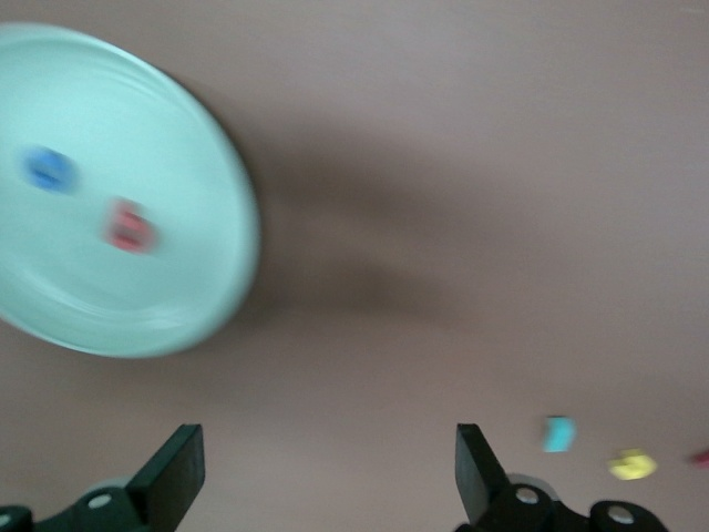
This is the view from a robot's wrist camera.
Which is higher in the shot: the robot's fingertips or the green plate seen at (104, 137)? the green plate seen at (104, 137)
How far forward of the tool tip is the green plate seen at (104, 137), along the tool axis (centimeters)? 10.3 cm
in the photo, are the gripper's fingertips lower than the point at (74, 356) yes
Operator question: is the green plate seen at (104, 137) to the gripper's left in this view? yes
